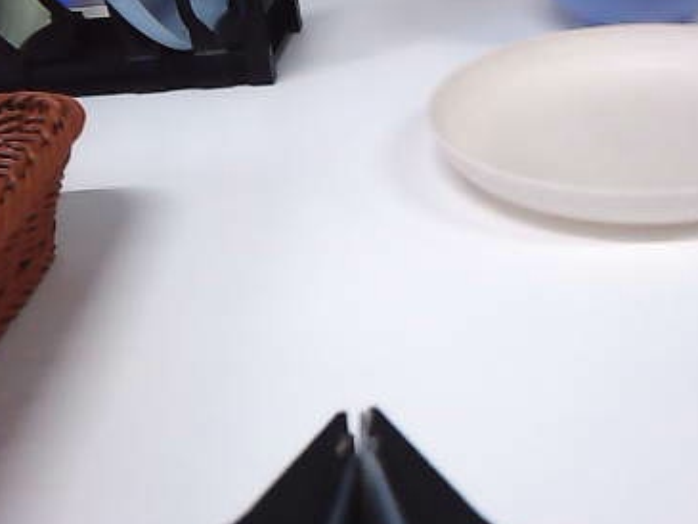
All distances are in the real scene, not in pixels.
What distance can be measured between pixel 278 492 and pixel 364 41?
56.5 centimetres

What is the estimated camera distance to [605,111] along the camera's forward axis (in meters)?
0.46

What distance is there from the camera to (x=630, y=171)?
1.331ft

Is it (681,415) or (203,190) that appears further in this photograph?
(203,190)

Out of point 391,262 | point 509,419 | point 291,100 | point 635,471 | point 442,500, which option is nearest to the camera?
point 442,500

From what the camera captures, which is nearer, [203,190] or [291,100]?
[203,190]

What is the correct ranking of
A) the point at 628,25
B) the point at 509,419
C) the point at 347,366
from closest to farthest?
the point at 509,419
the point at 347,366
the point at 628,25

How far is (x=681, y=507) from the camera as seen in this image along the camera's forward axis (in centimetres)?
24.3

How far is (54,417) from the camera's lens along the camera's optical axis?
31.3 centimetres

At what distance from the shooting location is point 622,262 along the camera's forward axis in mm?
347

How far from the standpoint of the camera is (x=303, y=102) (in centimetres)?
54.8

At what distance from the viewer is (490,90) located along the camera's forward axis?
1.571 ft

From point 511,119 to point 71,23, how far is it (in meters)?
0.38

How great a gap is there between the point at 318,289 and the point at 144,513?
0.12 meters

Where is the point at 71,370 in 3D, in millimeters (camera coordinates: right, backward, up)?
(-107, -336, -42)

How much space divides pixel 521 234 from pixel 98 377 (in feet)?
0.61

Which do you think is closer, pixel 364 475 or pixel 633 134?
pixel 364 475

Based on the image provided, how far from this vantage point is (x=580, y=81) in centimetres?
49.0

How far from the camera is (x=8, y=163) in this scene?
16.15 inches

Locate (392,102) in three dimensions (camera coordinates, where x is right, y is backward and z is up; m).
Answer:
(0.027, -0.527, 0.098)

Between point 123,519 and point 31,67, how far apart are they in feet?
1.39

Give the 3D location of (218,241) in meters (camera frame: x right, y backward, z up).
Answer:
(-0.062, -0.408, 0.010)

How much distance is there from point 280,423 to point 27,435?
0.298 feet
